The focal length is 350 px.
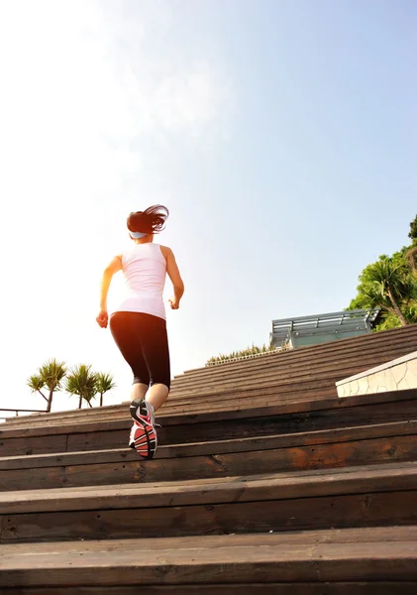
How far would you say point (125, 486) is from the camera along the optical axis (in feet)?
6.23

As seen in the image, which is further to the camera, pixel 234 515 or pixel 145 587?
pixel 234 515

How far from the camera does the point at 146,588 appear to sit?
1.25 meters

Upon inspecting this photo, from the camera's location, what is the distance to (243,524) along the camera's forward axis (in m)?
1.55

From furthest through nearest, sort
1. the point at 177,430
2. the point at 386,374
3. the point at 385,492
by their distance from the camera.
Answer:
the point at 386,374 > the point at 177,430 > the point at 385,492

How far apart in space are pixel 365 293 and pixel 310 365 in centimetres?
1859

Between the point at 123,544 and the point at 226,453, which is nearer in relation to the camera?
the point at 123,544

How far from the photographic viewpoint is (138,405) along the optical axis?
1.98 meters

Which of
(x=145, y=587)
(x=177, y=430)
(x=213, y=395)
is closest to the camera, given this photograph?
(x=145, y=587)

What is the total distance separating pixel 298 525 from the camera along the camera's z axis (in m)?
1.50

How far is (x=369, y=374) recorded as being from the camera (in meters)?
4.23

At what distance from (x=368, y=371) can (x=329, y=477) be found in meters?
3.04

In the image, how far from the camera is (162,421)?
2.34 meters

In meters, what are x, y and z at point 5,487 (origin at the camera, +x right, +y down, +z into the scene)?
(-1.29, 1.20, 2.19)

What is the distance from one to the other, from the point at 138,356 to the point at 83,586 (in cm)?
133

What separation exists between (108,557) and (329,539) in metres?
0.86

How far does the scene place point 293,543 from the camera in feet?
4.34

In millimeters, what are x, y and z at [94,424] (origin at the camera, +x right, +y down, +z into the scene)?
(-802, 897, 2438)

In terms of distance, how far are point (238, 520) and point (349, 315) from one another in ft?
66.2

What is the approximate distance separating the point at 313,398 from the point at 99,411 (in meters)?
3.46

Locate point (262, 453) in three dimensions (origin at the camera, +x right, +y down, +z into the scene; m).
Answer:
(0.30, 0.87, 1.93)

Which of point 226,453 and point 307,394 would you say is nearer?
point 226,453

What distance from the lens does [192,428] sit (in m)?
2.34
